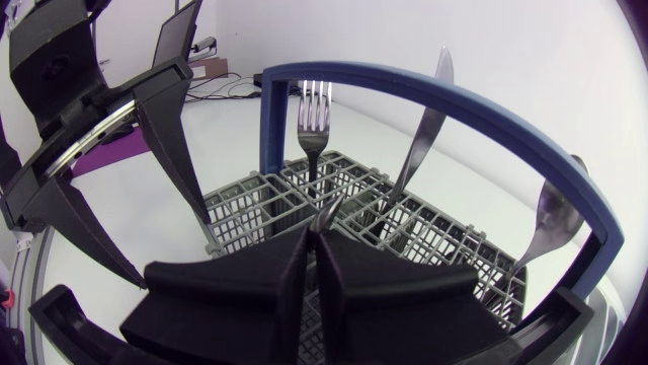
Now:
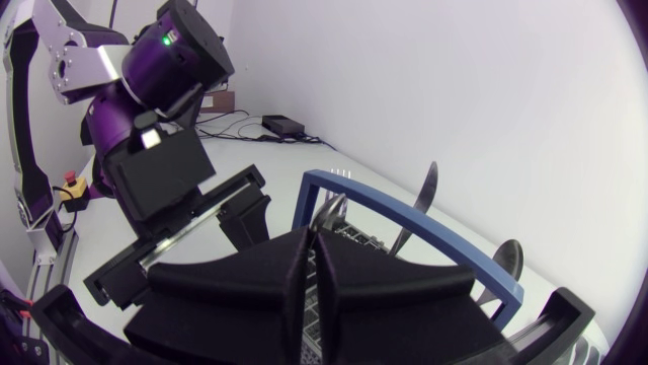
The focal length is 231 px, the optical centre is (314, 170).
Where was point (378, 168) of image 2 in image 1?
[379, 115]
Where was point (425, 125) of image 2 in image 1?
[427, 63]
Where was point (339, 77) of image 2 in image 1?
[330, 24]
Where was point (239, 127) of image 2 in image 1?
[229, 88]
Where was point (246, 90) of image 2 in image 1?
[236, 53]
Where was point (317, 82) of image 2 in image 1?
[307, 33]
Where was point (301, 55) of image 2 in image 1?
[289, 8]
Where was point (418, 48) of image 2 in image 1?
out of view
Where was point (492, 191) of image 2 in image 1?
hidden
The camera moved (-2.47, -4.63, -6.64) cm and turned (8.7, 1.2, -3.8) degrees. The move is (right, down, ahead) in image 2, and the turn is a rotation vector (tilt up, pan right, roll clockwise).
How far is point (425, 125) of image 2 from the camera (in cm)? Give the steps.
In image 1: (427, 63)
Lens distortion: too large to triangulate
Depth: about 60.6 cm
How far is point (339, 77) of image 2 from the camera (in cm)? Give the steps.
In image 1: (330, 24)
Lens distortion: too large to triangulate
Depth: about 86.9 cm
